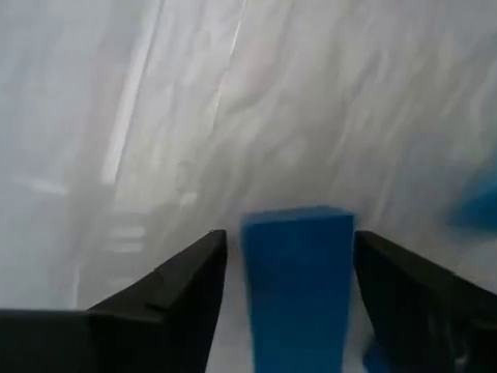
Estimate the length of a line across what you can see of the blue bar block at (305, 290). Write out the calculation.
Actual size ≈ 3.1 cm
Edges: (249, 290), (350, 290)
Size in pixels = 350 - 249 = 101 px
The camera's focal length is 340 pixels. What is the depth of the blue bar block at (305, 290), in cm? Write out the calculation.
Distance = focal length × actual size / size in pixels = 340 × 3.1 / 101 = 10.4 cm
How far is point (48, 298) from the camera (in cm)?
10.9
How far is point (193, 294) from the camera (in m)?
0.073
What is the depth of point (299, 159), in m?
0.113
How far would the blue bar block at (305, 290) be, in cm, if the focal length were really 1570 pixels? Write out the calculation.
Distance = focal length × actual size / size in pixels = 1570 × 3.1 / 101 = 48.2 cm
